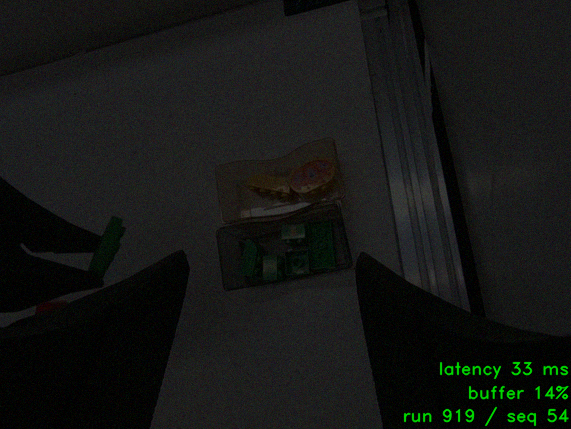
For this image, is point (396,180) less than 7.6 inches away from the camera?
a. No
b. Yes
a.

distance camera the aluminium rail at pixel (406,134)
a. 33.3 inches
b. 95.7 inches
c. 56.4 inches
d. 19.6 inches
d.

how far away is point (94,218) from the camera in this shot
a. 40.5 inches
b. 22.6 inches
b.

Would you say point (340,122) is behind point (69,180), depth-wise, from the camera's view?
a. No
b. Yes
a.

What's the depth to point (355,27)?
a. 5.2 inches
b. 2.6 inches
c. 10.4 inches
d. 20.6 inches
d.

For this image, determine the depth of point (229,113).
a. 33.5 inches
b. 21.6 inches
b.

